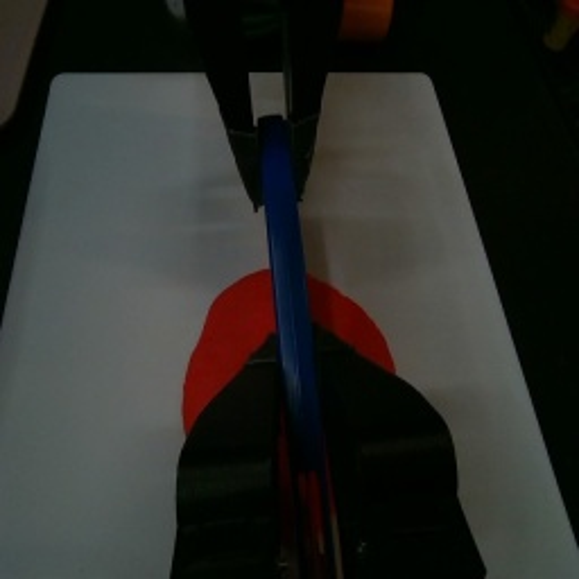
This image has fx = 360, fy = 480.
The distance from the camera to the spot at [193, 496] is 71 mm.
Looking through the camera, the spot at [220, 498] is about 71 mm away.
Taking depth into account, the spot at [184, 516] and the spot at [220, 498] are 8 mm apart.
